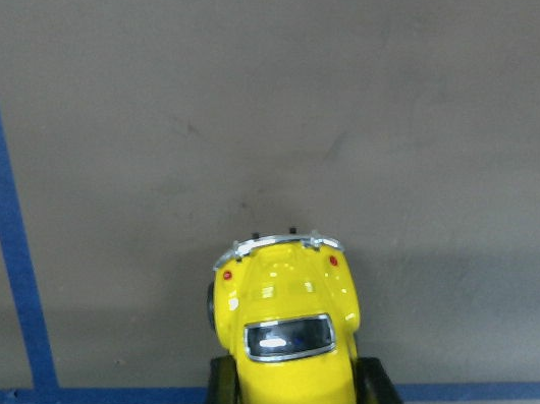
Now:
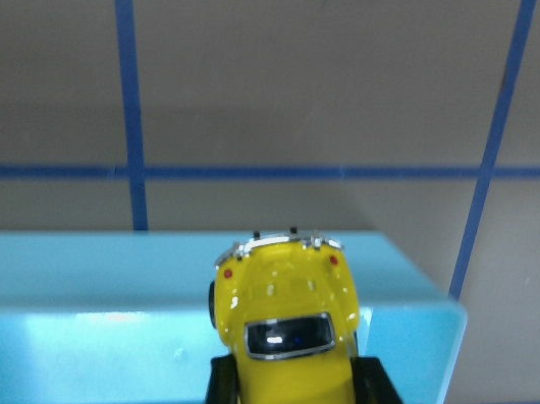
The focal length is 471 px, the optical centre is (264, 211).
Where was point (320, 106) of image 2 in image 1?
hidden
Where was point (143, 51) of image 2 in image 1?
[38, 235]
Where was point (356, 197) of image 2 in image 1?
out of view
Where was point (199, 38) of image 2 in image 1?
[127, 213]
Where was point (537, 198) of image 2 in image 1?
out of view
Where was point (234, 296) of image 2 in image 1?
moved
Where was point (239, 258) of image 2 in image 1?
moved
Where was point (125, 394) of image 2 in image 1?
out of view
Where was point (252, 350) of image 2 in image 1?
moved
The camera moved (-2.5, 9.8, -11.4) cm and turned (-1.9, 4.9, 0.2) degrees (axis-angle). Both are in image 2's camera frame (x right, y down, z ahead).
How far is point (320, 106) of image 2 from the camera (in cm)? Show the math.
Same point in image 1: hidden, so can't triangulate
Depth ≈ 30.1 cm
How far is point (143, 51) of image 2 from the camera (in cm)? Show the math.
Same point in image 1: (38, 235)
Lens distortion: small
With the camera's turn undone = (38, 235) rotated by (1.9, -4.9, -0.2) degrees = (-13, 221)
Shift in y = 221 - 51 = 170 px
Pixels from centre = 221 - 211 = 10 px
Depth = (focal length · move down - pixels from centre · move ahead) / shift = (471 · 9.8 - 10 · (-11.4)) / 170 = (4615.8 - (-114)) / 170 = 4729.8 / 170 = 27.8 cm
